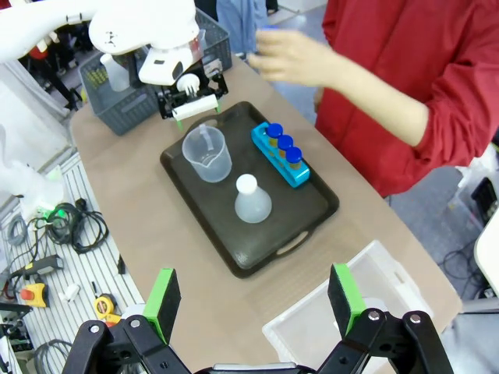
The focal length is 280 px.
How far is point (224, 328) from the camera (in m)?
0.565
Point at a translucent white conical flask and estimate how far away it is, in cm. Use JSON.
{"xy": [253, 201], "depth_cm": 55.8}
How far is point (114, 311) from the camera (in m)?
0.709
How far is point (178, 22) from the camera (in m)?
0.377
